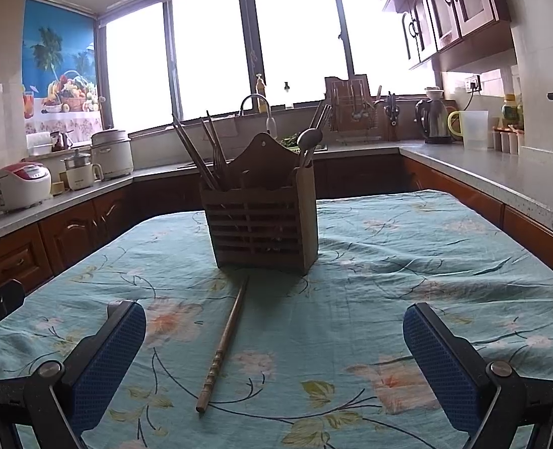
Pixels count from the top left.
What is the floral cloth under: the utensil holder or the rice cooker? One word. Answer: Holder
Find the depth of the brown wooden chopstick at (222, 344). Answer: about 26.1 centimeters
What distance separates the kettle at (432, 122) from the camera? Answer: about 137.2 centimeters
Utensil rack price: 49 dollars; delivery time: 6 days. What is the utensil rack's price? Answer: 49 dollars
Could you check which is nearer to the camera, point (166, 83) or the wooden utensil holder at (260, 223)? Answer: the wooden utensil holder at (260, 223)
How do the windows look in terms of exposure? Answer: Overexposed, bright white
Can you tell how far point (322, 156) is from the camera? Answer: about 135.9 centimeters
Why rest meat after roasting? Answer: To keep it juicy
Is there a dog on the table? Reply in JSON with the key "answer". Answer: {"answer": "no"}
